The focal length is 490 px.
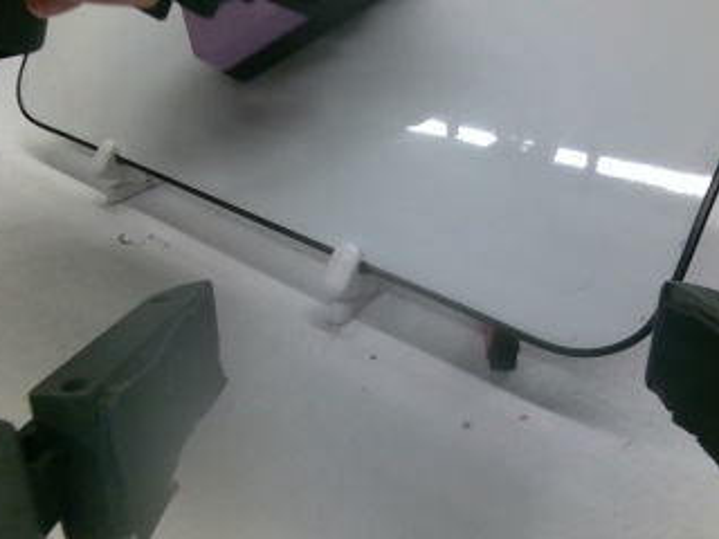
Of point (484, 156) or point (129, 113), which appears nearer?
point (484, 156)

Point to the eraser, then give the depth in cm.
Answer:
(250, 28), 21.2 cm

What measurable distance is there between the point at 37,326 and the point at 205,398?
0.172 meters

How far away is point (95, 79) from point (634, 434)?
33.2 cm

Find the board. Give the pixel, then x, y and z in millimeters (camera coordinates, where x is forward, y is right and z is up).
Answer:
(495, 124), at (182, 52, 55)

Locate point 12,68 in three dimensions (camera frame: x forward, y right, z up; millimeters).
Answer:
(477, -326, 190)

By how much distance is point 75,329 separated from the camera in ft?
0.711

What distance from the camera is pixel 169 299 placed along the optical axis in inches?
3.33

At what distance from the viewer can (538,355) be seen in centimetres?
19.7

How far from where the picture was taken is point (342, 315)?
0.699ft

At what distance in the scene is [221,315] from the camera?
22.1 cm

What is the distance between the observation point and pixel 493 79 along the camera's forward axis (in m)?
0.184

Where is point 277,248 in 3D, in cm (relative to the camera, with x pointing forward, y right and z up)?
(25.7, -4.2, 1.1)

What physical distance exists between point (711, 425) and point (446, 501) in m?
0.097

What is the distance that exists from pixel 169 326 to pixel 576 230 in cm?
13.9

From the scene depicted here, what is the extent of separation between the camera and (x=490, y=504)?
15.3 cm

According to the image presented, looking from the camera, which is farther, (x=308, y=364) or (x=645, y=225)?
(x=308, y=364)

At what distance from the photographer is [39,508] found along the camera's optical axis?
0.199ft

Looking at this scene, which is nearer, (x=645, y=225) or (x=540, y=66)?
(x=645, y=225)
